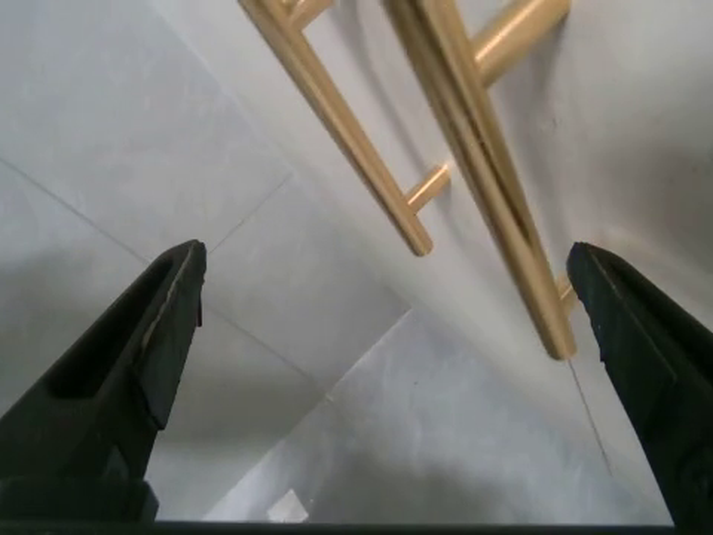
Q: Camera-to-pixel <314, 369> range in meters? Round it.
A: 0.86m.
Q: Tell me how far into the scene pixel <236, 274> sits, measured from the camera. Use meters. Round it.
A: Pixel <236, 274> sits about 0.68m away.
Q: From this vantage point, how far off is pixel <177, 147> in meters? Round it.
A: 0.54m.
Q: Depth check: which is nearer the camera, pixel <207, 113> or pixel <51, 58>?
A: Looks like pixel <51, 58>.
Q: What's the depth of pixel <83, 67> in this frame in meters? Round it.
A: It's 0.46m away.
Q: Please tell me the depth of pixel <248, 507> as seen from the camera. Use meters. Round it.
A: I'd say 0.88m.
Q: What is the direct line distance between pixel <248, 507> and pixel <83, 67> in meters? Round it.
A: Somewhere around 0.76m.
